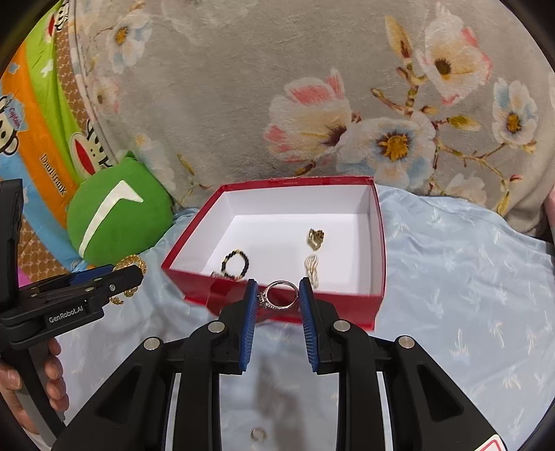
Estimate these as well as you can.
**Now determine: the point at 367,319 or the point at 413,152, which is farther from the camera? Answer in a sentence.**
As for the point at 367,319 and the point at 413,152, the farther away is the point at 413,152.

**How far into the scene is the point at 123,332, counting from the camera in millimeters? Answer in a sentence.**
The distance between the camera and the point at 123,332 comes out to 304 mm.

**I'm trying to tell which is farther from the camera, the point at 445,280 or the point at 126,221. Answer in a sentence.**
Between the point at 126,221 and the point at 445,280, the one that lies farther from the camera is the point at 126,221.

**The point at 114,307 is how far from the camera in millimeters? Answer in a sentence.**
The distance from the camera to the point at 114,307 is 357 mm.

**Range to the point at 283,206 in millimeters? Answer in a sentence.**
The distance between the lens and the point at 283,206 is 469 mm.

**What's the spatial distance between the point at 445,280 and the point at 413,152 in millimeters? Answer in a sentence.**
From the point at 445,280 to the point at 413,152 it is 252 mm.

